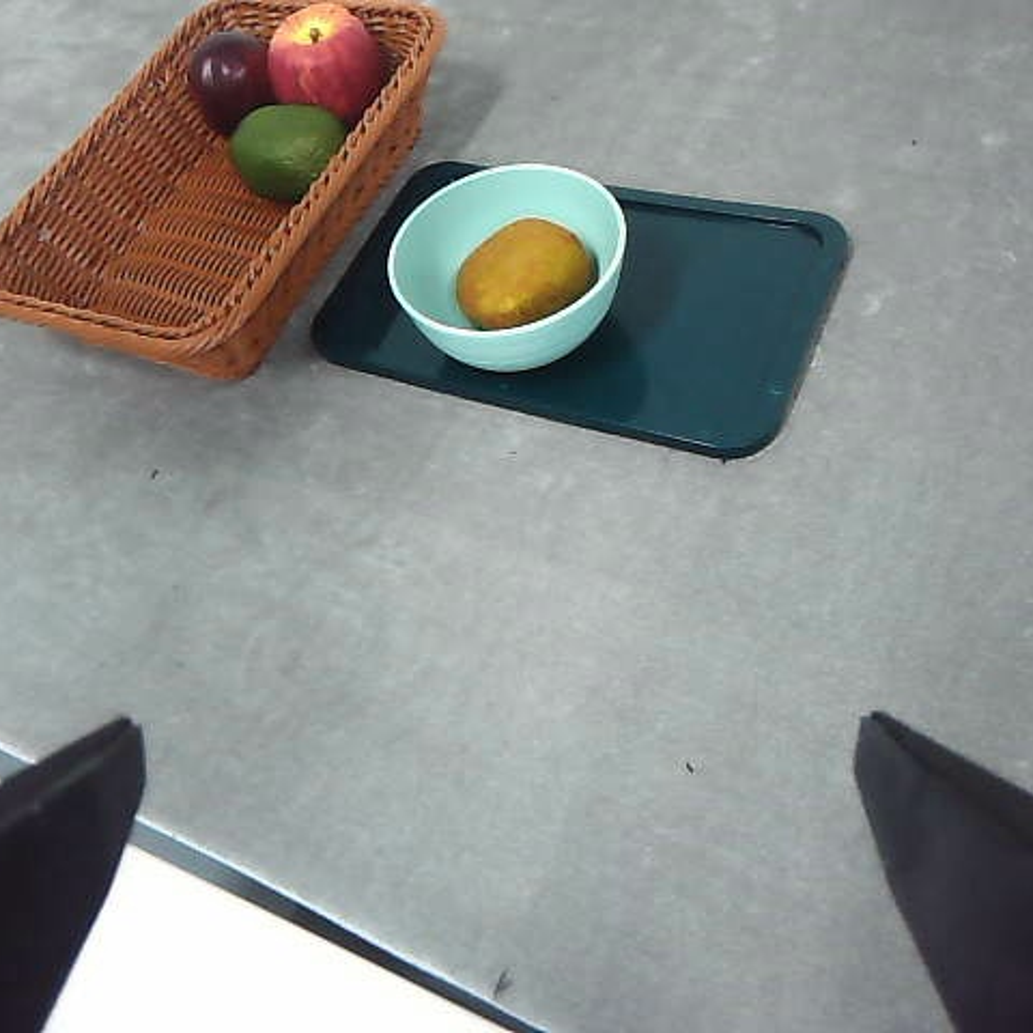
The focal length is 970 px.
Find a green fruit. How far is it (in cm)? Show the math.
Position in the image: (291, 149)
Opposite edges: (250, 187), (314, 106)
Size in pixels = sqrt((314 - 250)^2 + (187 - 106)^2) = 103 px
Actual size ≈ 6.1 cm
Distance = focal length * actual size / size in pixels = 970 * 6.1 / 103 = 57.4 cm
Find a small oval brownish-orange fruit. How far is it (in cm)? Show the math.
Position in the image: (526, 272)
Opposite edges: (467, 315), (575, 237)
Size in pixels = sqrt((575 - 467)^2 + (315 - 237)^2) = 133 px
Actual size ≈ 6.8 cm
Distance = focal length * actual size / size in pixels = 970 * 6.8 / 133 = 49.6 cm
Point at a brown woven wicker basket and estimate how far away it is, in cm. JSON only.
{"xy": [149, 237], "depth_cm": 62.1}
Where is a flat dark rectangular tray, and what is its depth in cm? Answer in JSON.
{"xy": [722, 326], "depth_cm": 50.0}
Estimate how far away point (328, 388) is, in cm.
53.6
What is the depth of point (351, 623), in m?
0.452
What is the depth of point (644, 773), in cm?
38.9
